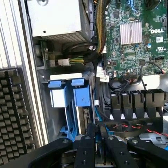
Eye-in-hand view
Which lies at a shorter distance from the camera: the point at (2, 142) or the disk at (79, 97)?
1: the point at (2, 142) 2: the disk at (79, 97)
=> 2
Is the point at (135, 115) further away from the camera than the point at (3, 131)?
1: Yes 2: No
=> 2
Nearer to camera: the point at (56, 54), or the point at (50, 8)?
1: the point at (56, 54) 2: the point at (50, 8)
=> 2
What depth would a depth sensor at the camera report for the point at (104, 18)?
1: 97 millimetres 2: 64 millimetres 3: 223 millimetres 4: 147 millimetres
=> 3
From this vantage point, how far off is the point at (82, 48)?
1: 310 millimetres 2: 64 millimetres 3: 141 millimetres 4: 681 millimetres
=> 1
